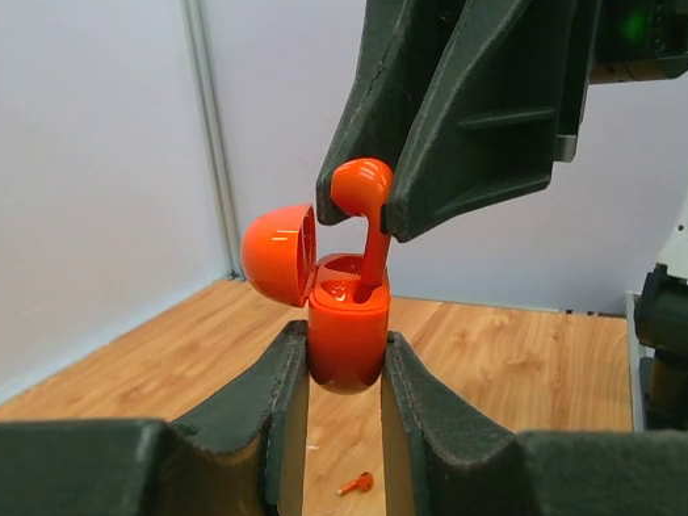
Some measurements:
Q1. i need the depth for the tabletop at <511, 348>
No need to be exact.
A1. roughly 0.65 m

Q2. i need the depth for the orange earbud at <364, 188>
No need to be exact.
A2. roughly 0.13 m

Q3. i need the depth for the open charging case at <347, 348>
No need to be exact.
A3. roughly 0.12 m

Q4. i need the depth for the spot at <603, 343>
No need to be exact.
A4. roughly 0.64 m

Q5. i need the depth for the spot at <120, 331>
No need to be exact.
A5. roughly 0.82 m

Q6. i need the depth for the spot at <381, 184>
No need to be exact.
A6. roughly 0.13 m

